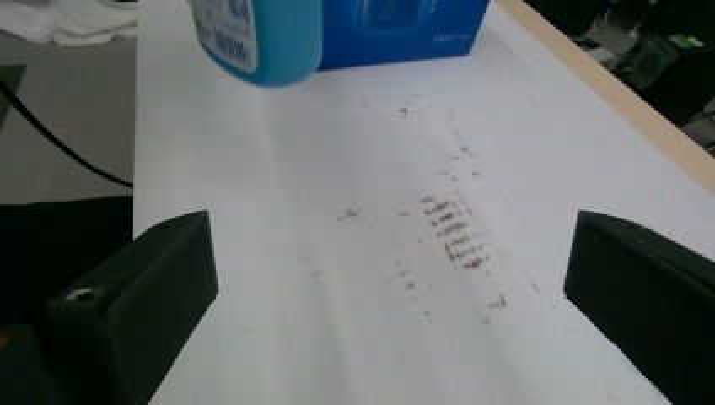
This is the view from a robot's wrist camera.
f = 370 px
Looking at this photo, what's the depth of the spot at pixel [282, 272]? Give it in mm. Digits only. 264
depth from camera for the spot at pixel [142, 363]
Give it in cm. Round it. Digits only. 6
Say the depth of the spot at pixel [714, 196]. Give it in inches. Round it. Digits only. 14
